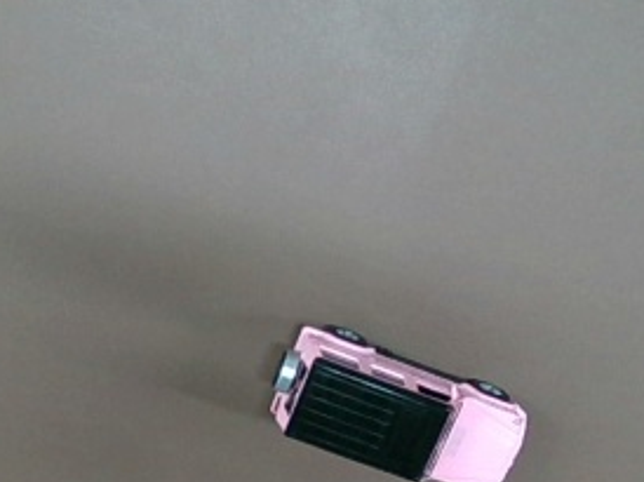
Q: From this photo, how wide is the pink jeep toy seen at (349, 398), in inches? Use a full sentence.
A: Side to side, the width of the pink jeep toy seen at (349, 398) is about 2.2 in.
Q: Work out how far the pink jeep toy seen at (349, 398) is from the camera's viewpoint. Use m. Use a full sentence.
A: The distance between the lens and the pink jeep toy seen at (349, 398) is 0.428 m.
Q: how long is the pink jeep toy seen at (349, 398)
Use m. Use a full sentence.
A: Taking its longest dimension, the pink jeep toy seen at (349, 398) measures about 0.127 m.
